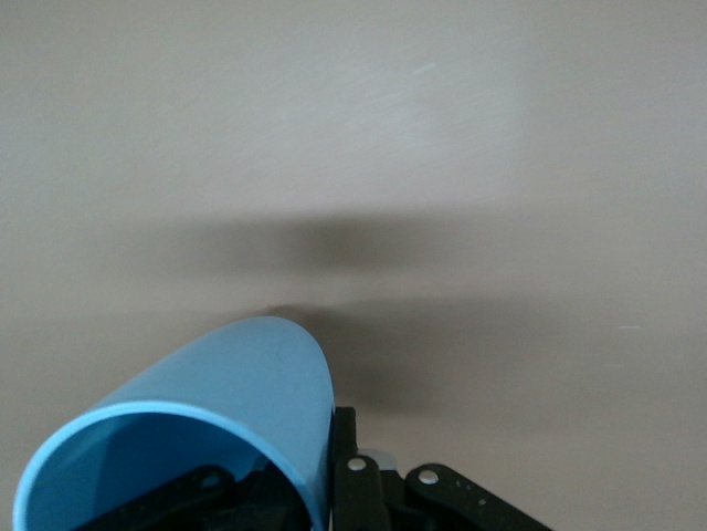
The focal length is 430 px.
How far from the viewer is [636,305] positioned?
22.4 centimetres

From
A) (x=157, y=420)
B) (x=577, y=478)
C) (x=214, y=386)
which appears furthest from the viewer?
(x=577, y=478)

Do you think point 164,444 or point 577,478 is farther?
point 577,478

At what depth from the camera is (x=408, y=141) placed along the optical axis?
0.203m

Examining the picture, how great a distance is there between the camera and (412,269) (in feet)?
0.713

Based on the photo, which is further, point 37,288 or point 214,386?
point 37,288

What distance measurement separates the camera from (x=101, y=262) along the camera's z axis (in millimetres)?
214

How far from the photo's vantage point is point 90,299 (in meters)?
0.219

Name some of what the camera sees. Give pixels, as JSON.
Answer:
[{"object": "blue cup", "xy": [221, 431]}]

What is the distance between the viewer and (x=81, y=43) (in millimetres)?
191

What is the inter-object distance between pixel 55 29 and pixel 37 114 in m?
0.039

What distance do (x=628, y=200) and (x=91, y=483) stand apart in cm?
25.1

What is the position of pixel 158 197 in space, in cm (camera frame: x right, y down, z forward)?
(-9.7, -3.5, 20.7)

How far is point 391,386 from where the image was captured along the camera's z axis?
0.233 m

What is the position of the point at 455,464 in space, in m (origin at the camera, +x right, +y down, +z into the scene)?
(0.057, 0.112, 0.246)

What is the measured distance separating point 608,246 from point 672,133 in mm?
60

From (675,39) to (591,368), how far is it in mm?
164

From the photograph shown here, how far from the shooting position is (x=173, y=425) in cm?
16.9
